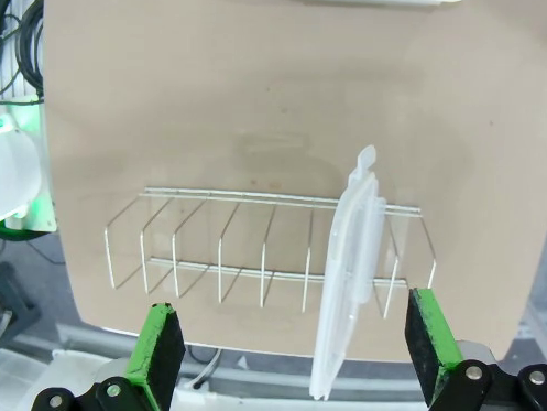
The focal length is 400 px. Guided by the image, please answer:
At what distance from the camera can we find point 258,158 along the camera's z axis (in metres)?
0.41

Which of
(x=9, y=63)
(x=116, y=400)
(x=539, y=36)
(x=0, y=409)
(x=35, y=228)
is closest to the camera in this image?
(x=116, y=400)

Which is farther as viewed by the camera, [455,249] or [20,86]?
[20,86]

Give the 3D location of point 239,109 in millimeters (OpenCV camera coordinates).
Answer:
(-35, -97, 399)

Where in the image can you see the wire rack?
(227,266)

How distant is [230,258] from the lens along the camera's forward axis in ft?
1.48

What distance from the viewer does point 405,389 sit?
5.066ft

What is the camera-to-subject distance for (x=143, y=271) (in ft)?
1.51

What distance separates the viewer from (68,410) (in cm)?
8.4

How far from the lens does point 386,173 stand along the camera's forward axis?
38.8 centimetres

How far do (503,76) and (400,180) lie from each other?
0.15 meters

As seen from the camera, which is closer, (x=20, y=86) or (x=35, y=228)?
(x=20, y=86)

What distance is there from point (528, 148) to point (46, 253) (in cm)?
192.9

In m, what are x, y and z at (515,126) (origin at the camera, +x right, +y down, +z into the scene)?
(0.241, -0.082, 0.346)

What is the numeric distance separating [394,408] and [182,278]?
143.0cm

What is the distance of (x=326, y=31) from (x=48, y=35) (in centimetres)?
33.5

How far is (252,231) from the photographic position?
0.43m

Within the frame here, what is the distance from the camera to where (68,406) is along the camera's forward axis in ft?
0.28
